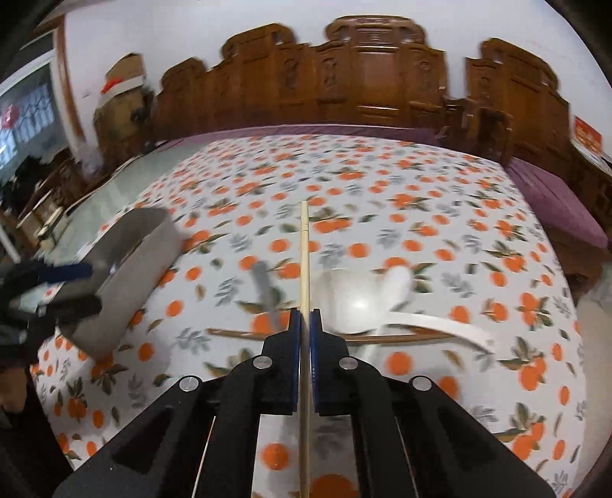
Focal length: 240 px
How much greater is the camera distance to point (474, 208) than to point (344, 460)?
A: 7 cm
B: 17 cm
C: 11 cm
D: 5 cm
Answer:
B
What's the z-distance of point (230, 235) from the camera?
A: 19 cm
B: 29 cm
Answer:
B
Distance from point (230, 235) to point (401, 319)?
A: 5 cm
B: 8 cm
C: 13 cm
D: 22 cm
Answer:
D
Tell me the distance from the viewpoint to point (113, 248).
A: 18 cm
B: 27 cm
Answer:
B
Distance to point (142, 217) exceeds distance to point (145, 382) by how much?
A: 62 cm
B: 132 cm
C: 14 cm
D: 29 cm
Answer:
C
